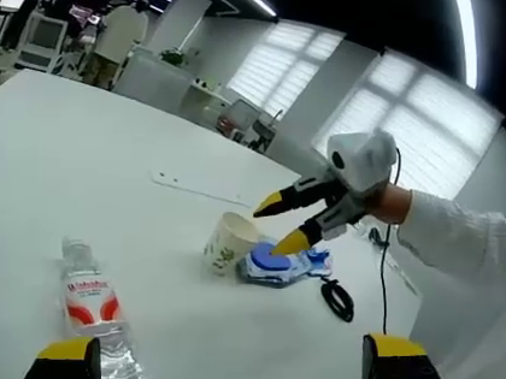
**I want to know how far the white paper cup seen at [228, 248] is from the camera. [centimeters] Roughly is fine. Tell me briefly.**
Maybe 36 cm.

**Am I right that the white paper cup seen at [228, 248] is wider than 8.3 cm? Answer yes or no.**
No

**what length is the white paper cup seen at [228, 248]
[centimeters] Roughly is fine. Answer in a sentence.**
That's around 9 cm.

